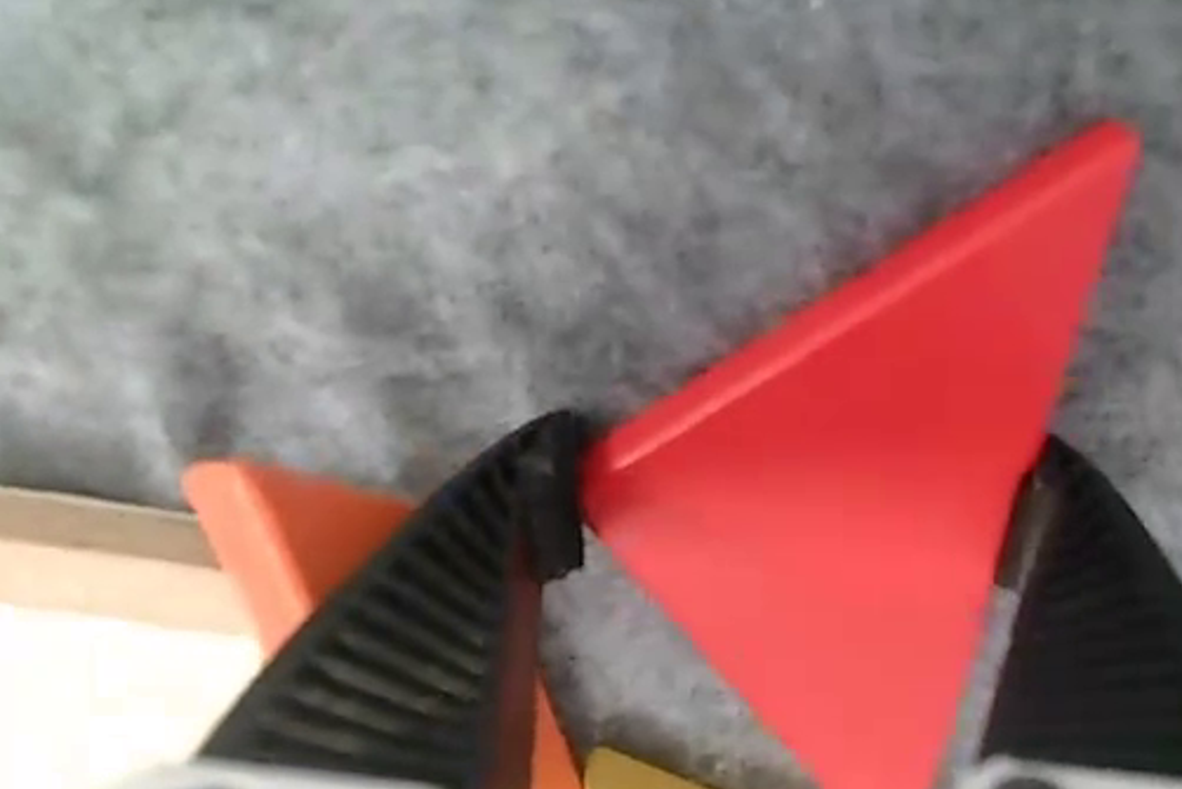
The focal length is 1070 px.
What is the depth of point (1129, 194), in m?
0.11
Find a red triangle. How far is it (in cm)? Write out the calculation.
Location: (811, 505)
Opposite edges: (687, 386), (1012, 490)
Span in the image = sqrt((1012 - 687)^2 + (490 - 386)^2) = 341 px
Real span ≈ 3.6 cm
Depth = focal length * real span / span in the image = 1070 * 3.6 / 341 = 11.3 cm
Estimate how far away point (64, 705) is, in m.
0.14
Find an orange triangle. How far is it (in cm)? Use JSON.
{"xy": [288, 531], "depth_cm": 10.6}
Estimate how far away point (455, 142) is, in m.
0.11
